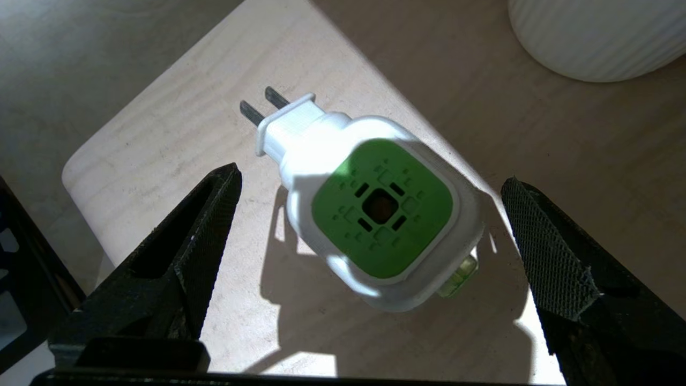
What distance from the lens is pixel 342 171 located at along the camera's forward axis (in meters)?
0.11

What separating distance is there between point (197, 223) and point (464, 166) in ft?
0.46

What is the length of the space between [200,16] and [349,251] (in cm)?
133.7

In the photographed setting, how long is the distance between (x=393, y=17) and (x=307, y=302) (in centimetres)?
17.2

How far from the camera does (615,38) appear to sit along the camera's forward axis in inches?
5.70

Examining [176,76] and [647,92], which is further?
[176,76]

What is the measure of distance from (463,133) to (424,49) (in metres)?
0.05

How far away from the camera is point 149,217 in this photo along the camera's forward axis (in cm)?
22.1

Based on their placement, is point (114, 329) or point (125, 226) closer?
point (114, 329)

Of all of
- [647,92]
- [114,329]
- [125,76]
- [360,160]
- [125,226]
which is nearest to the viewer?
[114,329]

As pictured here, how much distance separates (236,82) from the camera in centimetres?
21.6

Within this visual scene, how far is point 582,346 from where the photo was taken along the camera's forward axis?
0.08 m

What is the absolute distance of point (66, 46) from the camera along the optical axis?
1224 millimetres

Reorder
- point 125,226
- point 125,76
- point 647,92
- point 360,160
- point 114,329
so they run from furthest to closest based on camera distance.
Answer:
point 125,76 → point 125,226 → point 647,92 → point 360,160 → point 114,329

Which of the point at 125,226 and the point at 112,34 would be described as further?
the point at 112,34

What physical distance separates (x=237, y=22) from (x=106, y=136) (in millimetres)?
115

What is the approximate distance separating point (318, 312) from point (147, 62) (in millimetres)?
1288

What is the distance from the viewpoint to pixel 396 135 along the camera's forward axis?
10.8cm

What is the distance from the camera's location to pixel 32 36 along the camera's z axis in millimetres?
1249

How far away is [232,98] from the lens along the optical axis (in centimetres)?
21.6

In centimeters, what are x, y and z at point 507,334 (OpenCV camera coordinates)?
(8.1, 7.1, 17.0)

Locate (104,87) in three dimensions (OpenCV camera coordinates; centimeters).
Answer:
(-81.7, -35.8, 117.6)

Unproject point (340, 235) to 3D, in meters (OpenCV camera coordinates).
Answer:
(-0.001, 0.013, 0.104)
